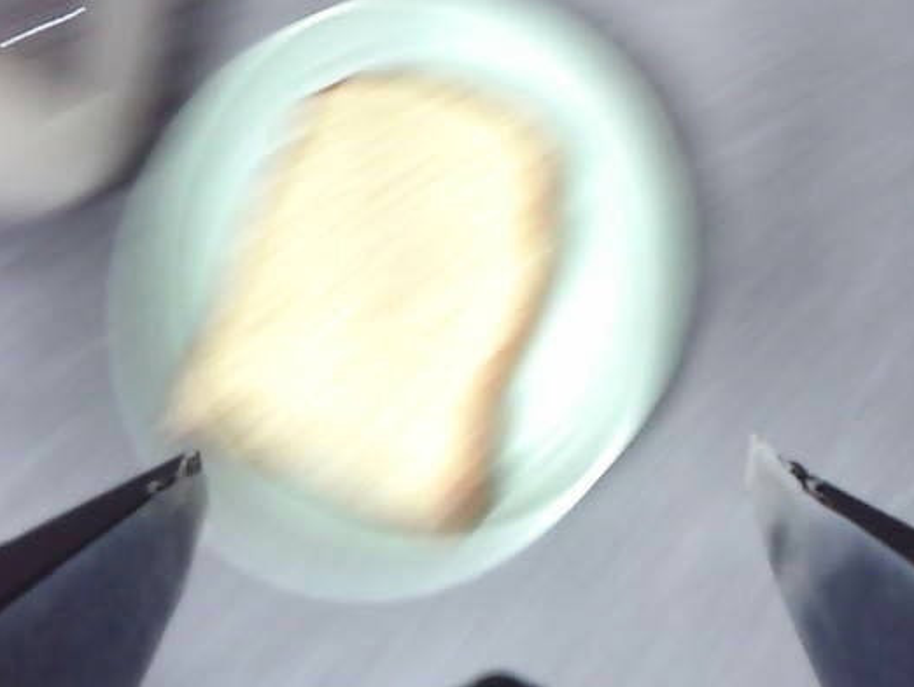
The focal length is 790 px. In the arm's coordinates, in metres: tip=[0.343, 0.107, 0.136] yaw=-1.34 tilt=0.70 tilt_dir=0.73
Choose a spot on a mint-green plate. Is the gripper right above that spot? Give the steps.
Mint-green plate: pixel (603, 349)
Spot straight below the gripper: (631, 489)
Offset right in the picture ≈ -0.007 m
Offset up in the picture ≈ 0.044 m
Picture right, in the arm's axes = (cos(yaw), sin(yaw)) = (cos(-1.34), sin(-1.34)) = (0.229, -0.973)
Picture up, in the arm's axes = (-sin(yaw), cos(yaw)) = (0.973, 0.229)
Move = offset right · picture right + offset up · picture up = -0.007 · (0.229, -0.973) + 0.044 · (0.973, 0.229) = (0.041, 0.017) m
Goal = tip + move = (0.343, 0.107) + (0.041, 0.017) = (0.384, 0.124) m
Length of the move = √(0.041² + 0.017²) = 0.044 m
Lined up (within 0.02 m)? 0.044 ≥ 0.02, so no
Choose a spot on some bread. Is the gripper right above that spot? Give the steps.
Bread: pixel (354, 356)
Spot straight below the gripper: (631, 489)
Offset right in the picture ≈ -0.087 m
Offset up in the picture ≈ 0.042 m
Picture right, in the arm's axes = (cos(yaw), sin(yaw)) = (cos(-1.34), sin(-1.34)) = (0.229, -0.973)
Picture up, in the arm's axes = (-sin(yaw), cos(yaw)) = (0.973, 0.229)
Move = offset right · picture right + offset up · picture up = -0.087 · (0.229, -0.973) + 0.042 · (0.973, 0.229) = (0.021, 0.094) m
Goal = tip + move = (0.343, 0.107) + (0.021, 0.094) = (0.364, 0.201) m
Length of the move = √(0.021² + 0.094²) = 0.096 m
Lined up (within 0.02 m)? 0.096 ≥ 0.02, so no
